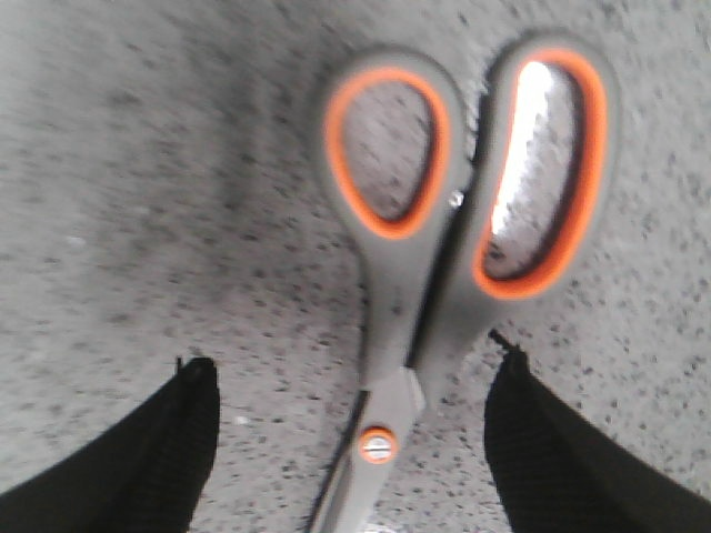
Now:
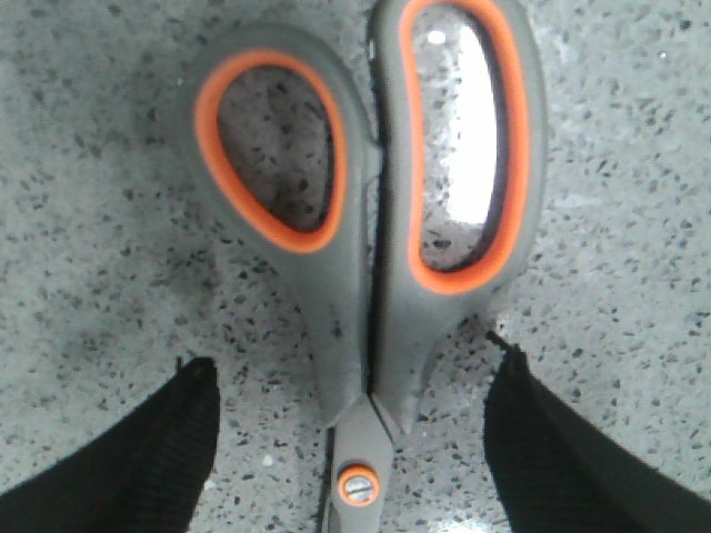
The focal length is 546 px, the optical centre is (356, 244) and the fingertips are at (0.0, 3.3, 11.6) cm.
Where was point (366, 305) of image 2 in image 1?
[425, 293]
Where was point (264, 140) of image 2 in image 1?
[374, 140]
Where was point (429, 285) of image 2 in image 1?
[482, 288]
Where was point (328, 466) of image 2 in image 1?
[351, 425]
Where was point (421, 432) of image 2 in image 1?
[437, 412]
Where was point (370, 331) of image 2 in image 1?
[422, 315]
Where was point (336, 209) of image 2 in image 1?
[423, 208]
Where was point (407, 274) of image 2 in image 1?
[467, 275]
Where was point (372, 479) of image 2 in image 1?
[392, 442]
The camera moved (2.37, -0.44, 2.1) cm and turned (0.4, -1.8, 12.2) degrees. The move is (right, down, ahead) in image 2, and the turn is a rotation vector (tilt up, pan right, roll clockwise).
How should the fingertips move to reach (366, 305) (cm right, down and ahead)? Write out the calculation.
Same point in image 1: (425, 293)
Lens distortion: small
With the camera's turn undone = (425, 293) rotated by (-0.4, 1.8, -12.2) degrees = (452, 279)
Shift in x = 452 - 366 = 86 px
Pixels from centre = 452 - 356 = 96 px
Depth = (focal length * move right - pixels from centre * move ahead) / shift = (546 * 2.37 - 96 * 2.1) / 86 = (1294.02 - 201.6) / 86 = 1092.42 / 86 = 12.7 cm
Right of the camera = (x - centre x) * depth / focal length = (366 - 356) * 12.7 / 546 = 0.2 cm
Down from the camera = (y - centre y) * depth / focal length = (305 - 244) * 12.7 / 546 = 1.4 cm
From the fingertips = (right, down, depth) - fingertips = (0.2, 1.4, 12.7) - (0.0, 3.3, 11.6) = (0.2, -1.9, 1.1) cm
Between the fingers? no
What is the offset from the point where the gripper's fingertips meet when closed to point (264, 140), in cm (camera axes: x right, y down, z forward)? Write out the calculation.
Same point in image 1: (374, 140)
Lens distortion: small
With the camera's turn undone = (374, 140) rotated by (-0.4, 1.8, -12.2) degrees = (369, 141)
Shift in x = 369 - 264 = 105 px
Pixels from centre = 369 - 356 = 13 px
Depth = (focal length * move right - pixels from centre * move ahead) / shift = (546 * 2.37 - 13 * 2.1) / 105 = (1294.02 - 27.3) / 105 = 1266.72 / 105 = 12.1 cm
Right of the camera = (x - centre x) * depth / focal length = (264 - 356) * 12.1 / 546 = -2.0 cm
Down from the camera = (y - centre y) * depth / focal length = (140 - 244) * 12.1 / 546 = -2.3 cm
From the fingertips = (right, down, depth) - fingertips = (-2.0, -2.3, 12.1) - (0.0, 3.3, 11.6) = (-2.0, -5.6, 0.5) cm
Between the fingers? no
